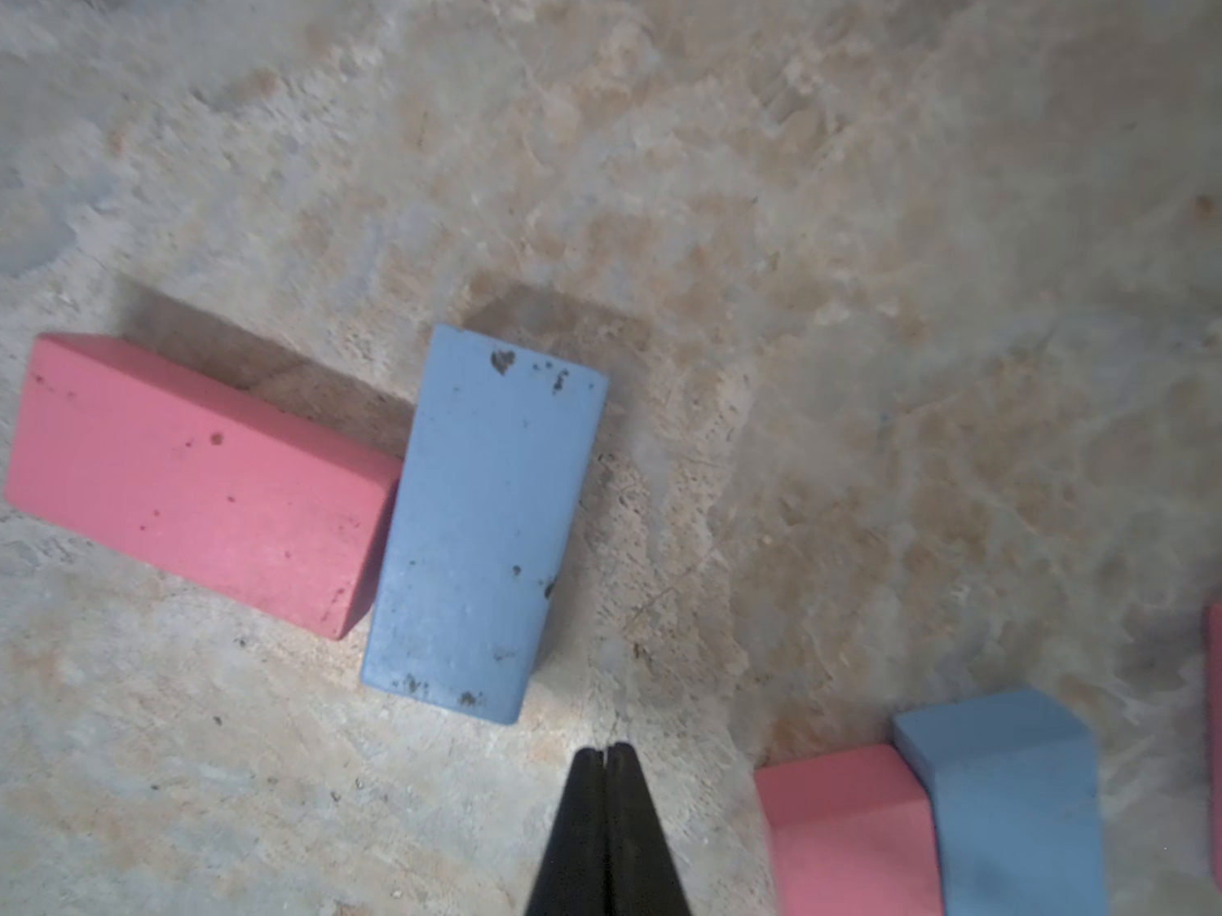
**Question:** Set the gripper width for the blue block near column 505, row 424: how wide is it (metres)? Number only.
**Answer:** 0.028

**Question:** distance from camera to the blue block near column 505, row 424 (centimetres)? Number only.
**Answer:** 8.8

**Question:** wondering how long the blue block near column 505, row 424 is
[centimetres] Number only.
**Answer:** 5.9

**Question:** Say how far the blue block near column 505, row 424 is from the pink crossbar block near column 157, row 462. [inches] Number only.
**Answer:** 2.3

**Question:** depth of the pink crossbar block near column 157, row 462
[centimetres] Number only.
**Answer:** 9.0

